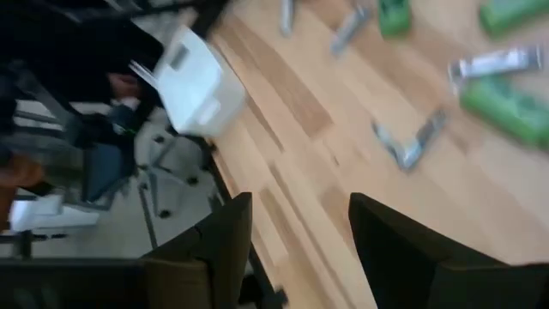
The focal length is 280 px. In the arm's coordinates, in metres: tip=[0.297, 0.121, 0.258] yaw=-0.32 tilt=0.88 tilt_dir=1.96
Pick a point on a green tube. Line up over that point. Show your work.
Green tube: at (508, 107)
Spot straight below the gripper: (433, 222)
Gap right in the picture ~ 0.083 m
Gap up in the picture ~ 0.105 m
Picture right, in the arm's axes = (cos(yaw), sin(yaw)) = (cos(-0.32), sin(-0.32)) = (0.949, -0.315)
Picture up, in the arm's axes = (-sin(yaw), cos(yaw)) = (0.315, 0.949)
Move = gap right * picture right + gap up * picture up = 0.083 * (0.949, -0.315) + 0.105 * (0.315, 0.949) = (0.112, 0.073) m
Target = tip + move = (0.297, 0.121) + (0.112, 0.073) = (0.409, 0.194) m
Length of the move = sqrt(0.112**2 + 0.073**2) = 0.134 m
Lined up before the move (within 0.02 m)? 0.134 >= 0.02, so no
